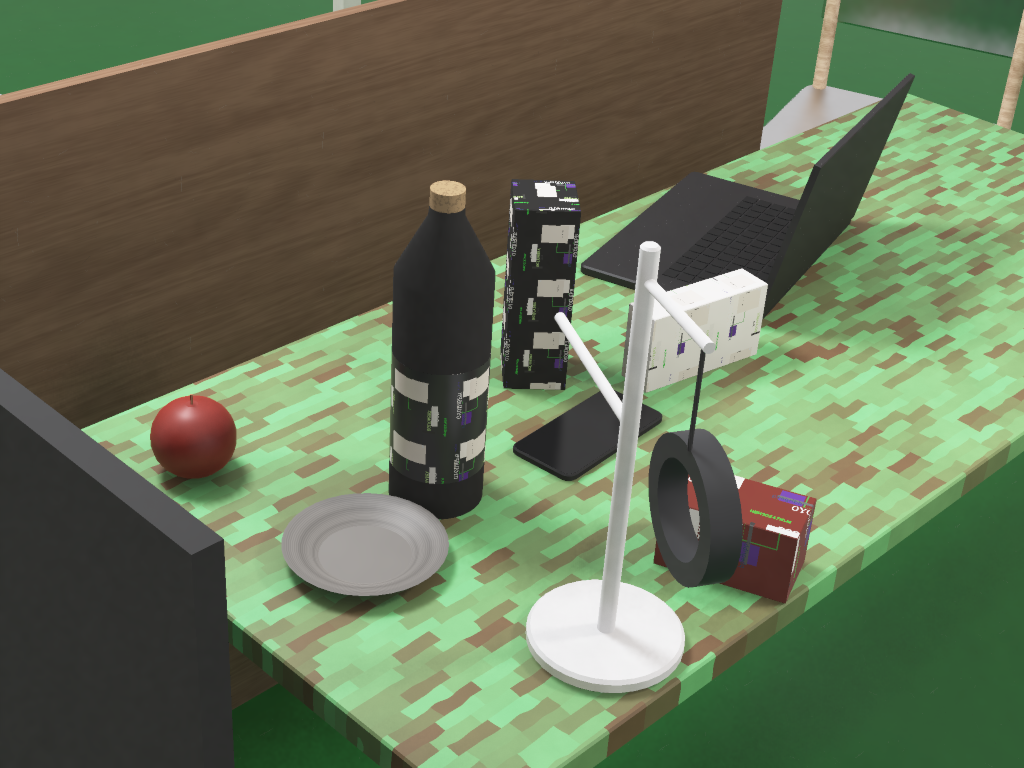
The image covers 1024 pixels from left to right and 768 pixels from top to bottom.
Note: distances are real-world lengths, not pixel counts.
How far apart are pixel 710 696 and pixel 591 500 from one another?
0.982m

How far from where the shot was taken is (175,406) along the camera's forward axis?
57.31 inches

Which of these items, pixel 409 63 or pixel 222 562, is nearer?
pixel 222 562

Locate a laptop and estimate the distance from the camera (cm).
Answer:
(752,218), 200.2 cm

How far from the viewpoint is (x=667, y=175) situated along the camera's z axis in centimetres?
253.3

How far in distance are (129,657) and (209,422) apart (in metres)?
0.571

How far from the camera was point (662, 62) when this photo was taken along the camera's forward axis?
239.9cm

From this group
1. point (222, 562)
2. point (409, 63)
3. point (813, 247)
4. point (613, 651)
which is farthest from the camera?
point (409, 63)

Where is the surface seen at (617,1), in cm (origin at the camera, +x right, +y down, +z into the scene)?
(15.0, -54.4, 226.2)

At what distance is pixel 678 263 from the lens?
74.31 inches

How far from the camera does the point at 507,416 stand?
1.605 m

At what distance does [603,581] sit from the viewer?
1286 mm

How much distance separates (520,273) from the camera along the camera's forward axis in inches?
62.12

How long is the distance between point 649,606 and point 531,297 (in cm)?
38.4

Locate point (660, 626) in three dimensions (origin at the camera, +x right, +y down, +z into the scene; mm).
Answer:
(123, 202, 1321)

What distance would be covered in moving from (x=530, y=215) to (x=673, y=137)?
1.011 meters

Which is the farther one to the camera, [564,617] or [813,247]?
[813,247]

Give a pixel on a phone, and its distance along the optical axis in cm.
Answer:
(579, 438), 156.4 cm

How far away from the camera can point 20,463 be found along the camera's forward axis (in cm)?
90.6
